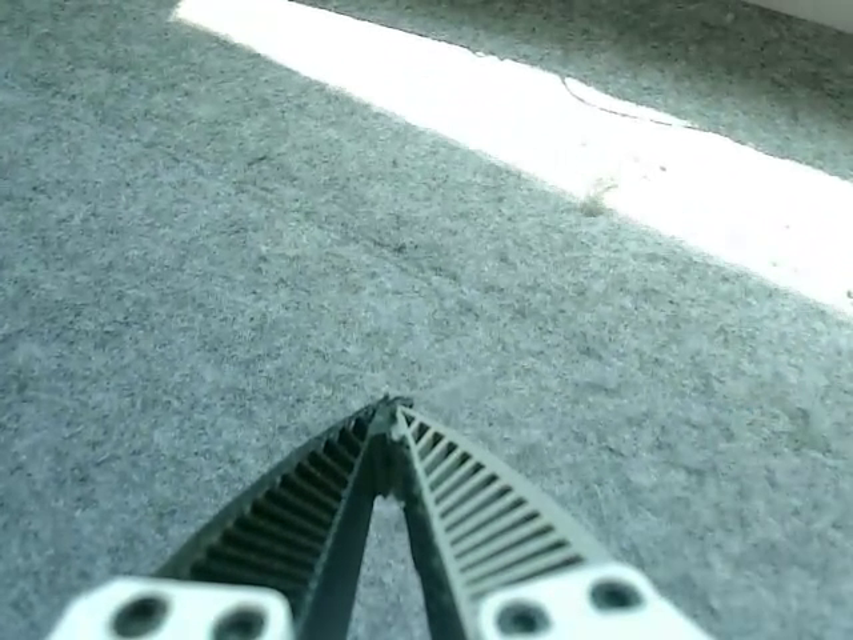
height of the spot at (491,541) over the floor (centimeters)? Its height is 12.0cm.
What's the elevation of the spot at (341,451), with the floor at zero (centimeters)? Its height is 10.6cm.
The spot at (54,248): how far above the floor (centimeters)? Its height is 0.0cm.
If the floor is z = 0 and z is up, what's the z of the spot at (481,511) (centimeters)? Its height is 11.6cm.
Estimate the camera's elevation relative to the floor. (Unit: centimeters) It's 21.2cm up.
